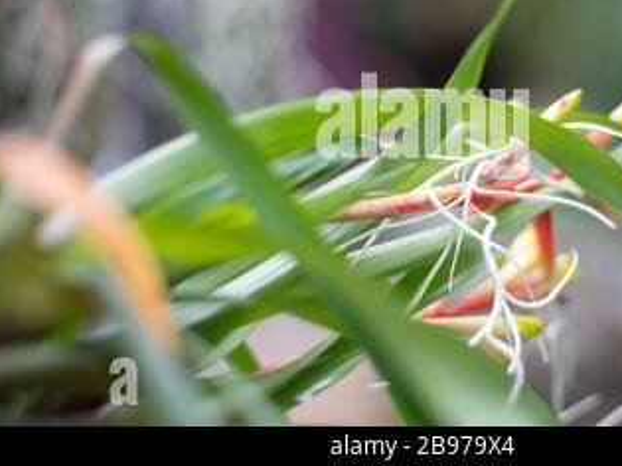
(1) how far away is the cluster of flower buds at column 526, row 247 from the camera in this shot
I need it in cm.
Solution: About 50.9 cm
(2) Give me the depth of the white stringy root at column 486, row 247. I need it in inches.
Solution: About 18.3 in
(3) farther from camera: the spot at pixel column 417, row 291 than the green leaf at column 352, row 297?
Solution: Yep
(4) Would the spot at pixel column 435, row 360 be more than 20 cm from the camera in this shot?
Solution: Yep
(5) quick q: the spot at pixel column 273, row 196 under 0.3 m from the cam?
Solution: Nope
